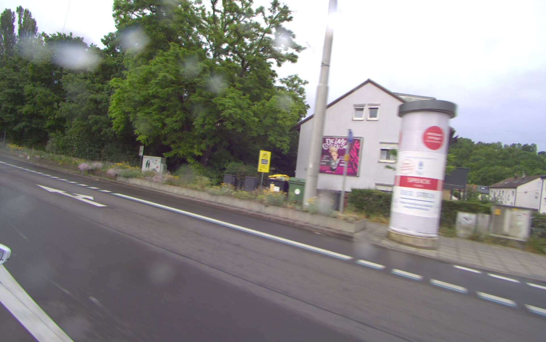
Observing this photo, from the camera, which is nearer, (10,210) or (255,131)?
(10,210)

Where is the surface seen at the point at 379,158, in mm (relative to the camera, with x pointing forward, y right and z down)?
(19061, 7124, -1293)

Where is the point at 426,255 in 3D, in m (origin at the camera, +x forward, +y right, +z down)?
(7.57, 4.11, 2.00)

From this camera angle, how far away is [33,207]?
23.0 feet

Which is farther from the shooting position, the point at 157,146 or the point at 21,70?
the point at 21,70

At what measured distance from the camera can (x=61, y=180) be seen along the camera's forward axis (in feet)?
44.9

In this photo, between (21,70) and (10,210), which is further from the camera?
(21,70)

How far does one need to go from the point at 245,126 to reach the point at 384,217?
10924 mm

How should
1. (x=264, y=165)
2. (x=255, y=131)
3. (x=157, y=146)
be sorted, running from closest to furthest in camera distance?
(x=264, y=165) → (x=255, y=131) → (x=157, y=146)

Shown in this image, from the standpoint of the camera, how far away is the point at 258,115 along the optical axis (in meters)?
21.3

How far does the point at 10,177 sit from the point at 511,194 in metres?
89.7

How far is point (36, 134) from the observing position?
2984 centimetres

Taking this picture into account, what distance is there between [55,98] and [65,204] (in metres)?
28.2

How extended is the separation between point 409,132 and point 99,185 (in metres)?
13.8

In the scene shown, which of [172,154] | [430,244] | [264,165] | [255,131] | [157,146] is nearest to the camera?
[430,244]

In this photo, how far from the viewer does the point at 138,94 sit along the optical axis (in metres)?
17.7

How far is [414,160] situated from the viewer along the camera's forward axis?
333 inches

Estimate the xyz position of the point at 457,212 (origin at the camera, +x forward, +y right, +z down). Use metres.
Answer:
(11.51, 7.54, 1.33)

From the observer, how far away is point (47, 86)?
3185 centimetres

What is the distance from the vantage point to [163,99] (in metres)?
18.0

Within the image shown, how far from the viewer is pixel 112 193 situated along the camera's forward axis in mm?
11574

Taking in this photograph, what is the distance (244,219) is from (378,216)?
6394 millimetres

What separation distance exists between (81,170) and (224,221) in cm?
1364
